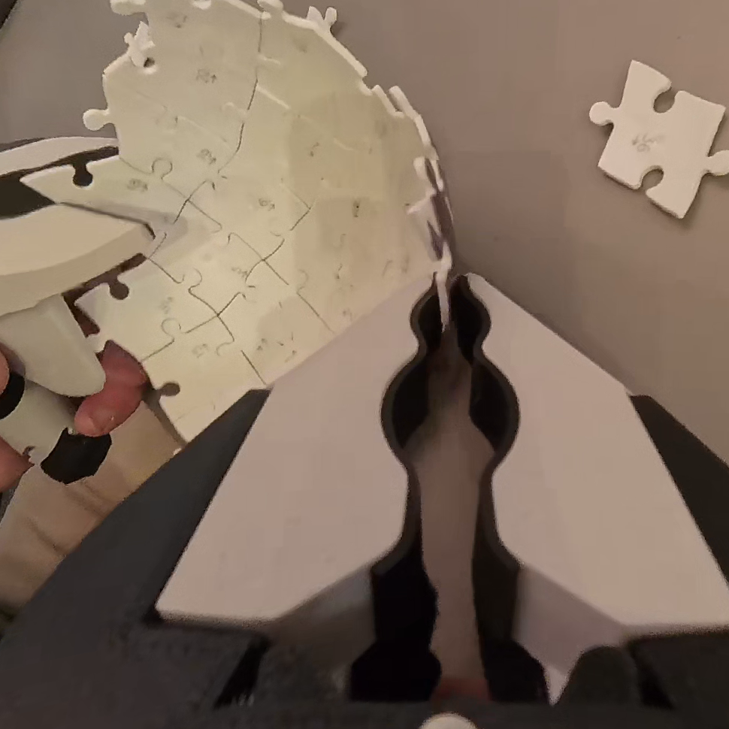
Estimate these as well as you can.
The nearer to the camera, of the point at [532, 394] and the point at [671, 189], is the point at [532, 394].
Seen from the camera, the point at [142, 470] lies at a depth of 351 millimetres.
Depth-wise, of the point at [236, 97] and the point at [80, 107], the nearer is the point at [236, 97].
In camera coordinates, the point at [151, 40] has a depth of 158 millimetres.
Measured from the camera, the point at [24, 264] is 167 millimetres away.
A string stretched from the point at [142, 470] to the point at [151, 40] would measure 246 millimetres.
